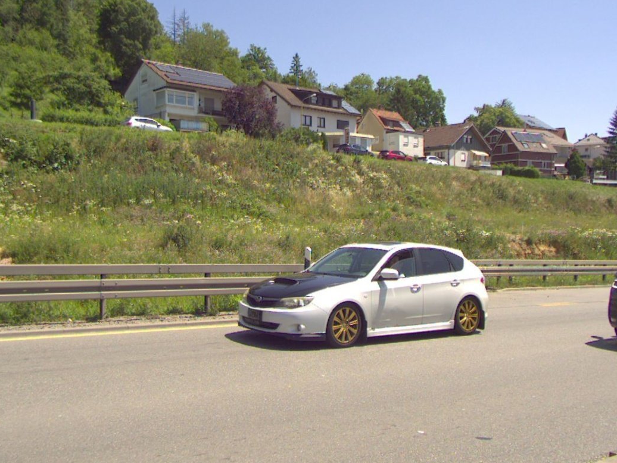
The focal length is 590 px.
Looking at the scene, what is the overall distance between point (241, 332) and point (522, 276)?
51.0 feet

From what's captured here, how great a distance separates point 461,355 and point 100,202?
2204 centimetres

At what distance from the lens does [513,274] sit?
24.6m

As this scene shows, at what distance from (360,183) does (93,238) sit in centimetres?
3064

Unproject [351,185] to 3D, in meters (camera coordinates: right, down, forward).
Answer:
(3.00, -3.19, 43.09)

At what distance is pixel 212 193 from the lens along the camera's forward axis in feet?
100

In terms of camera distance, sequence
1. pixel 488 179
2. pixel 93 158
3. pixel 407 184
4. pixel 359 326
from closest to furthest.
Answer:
pixel 359 326 < pixel 93 158 < pixel 407 184 < pixel 488 179

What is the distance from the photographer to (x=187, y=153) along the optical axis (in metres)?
33.6

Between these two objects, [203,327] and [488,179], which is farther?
[488,179]

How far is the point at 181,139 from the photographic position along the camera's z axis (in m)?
33.7

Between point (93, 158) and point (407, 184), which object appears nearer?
point (93, 158)

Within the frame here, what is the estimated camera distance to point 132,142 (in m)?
31.6

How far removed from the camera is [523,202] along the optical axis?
201 feet

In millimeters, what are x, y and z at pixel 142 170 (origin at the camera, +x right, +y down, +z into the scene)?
(-8341, -2928, 28666)

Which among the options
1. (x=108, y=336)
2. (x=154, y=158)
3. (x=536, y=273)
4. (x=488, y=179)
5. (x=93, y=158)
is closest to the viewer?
(x=108, y=336)

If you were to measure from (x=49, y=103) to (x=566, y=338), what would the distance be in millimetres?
55100

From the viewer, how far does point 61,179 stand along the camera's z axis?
26.0 m

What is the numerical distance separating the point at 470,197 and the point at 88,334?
169ft

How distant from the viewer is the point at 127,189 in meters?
27.4

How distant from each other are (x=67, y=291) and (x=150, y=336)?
6.35 ft

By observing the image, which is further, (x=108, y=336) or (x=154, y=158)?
(x=154, y=158)

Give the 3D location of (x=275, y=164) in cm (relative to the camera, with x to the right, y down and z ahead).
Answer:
(-225, -423, 3844)

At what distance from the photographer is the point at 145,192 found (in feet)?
91.3
